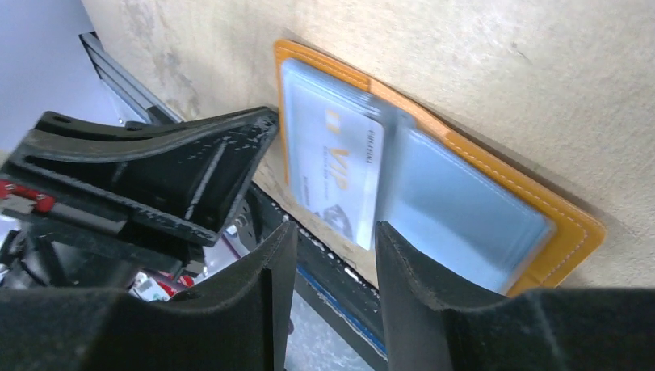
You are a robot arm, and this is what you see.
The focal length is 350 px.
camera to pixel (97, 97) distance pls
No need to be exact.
around 556 mm
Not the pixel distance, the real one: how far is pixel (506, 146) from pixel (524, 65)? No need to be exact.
around 29 mm
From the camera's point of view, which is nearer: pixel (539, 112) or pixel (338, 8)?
pixel (539, 112)
